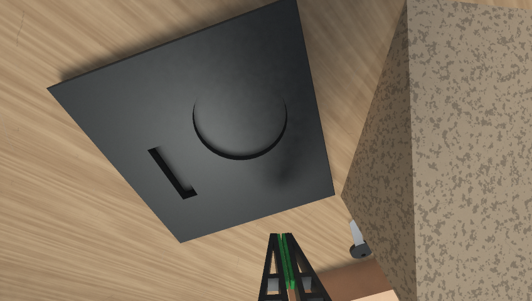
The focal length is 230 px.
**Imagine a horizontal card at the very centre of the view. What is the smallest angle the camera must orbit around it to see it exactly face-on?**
32 degrees

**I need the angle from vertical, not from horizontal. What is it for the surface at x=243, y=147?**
90 degrees

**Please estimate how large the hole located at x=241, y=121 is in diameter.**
4 centimeters

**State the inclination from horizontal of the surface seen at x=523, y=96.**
35 degrees

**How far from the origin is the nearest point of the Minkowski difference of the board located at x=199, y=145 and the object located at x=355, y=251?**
4 centimeters

